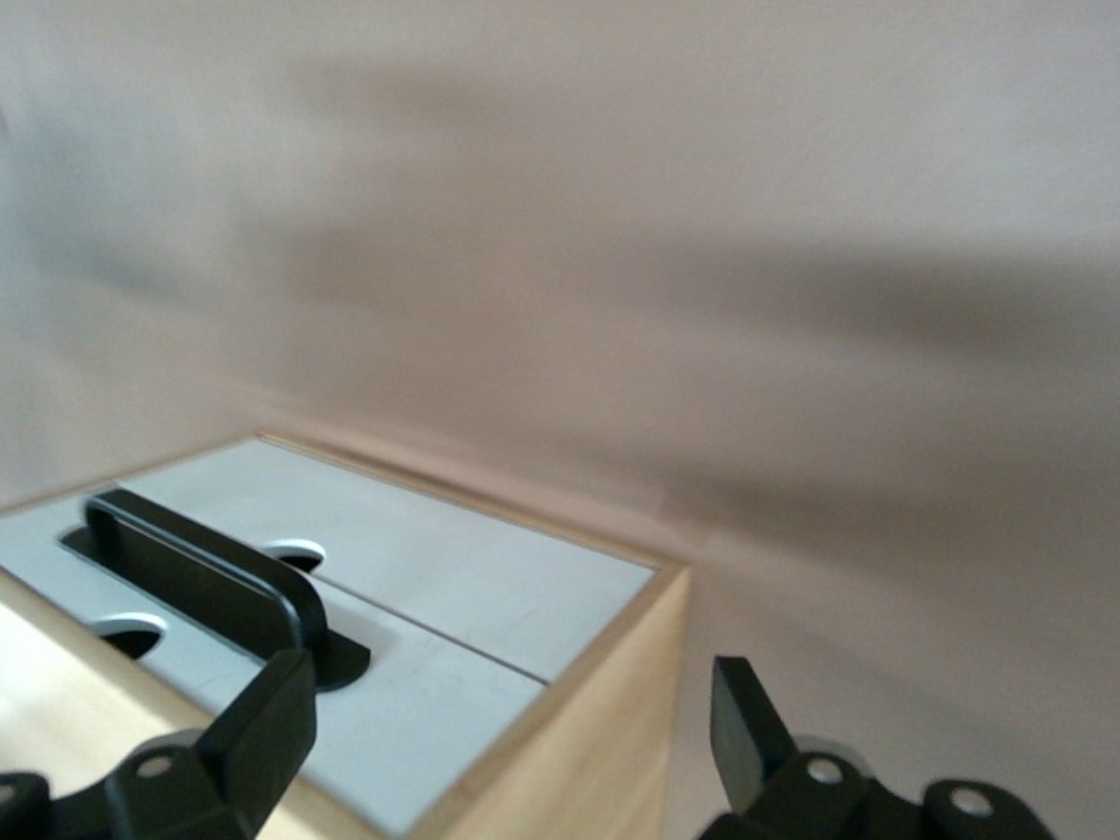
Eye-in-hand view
1. Does the handle seen at (x=207, y=576) measure less than 0.02 m from side to side? Yes or no?
no
2. Can you tell how far the handle seen at (x=207, y=576) is from the camera? Give it in meters. Leave out the unit.
0.295
